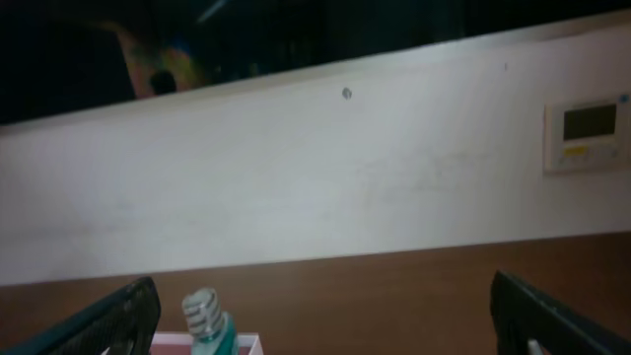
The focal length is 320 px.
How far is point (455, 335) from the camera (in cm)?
42.7
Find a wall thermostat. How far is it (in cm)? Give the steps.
Pixel: (588, 138)
Opposite edges: (584, 101), (590, 168)
Apparent size = sqrt((590 - 584)^2 + (168 - 101)^2) = 67 px
Actual size: about 11.6 cm
Depth = focal length * actual size / apparent size = 320 * 11.6 / 67 = 55.4 cm
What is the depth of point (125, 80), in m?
0.66
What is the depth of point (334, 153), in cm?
61.9
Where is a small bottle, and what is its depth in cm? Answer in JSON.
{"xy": [211, 325], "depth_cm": 29.3}
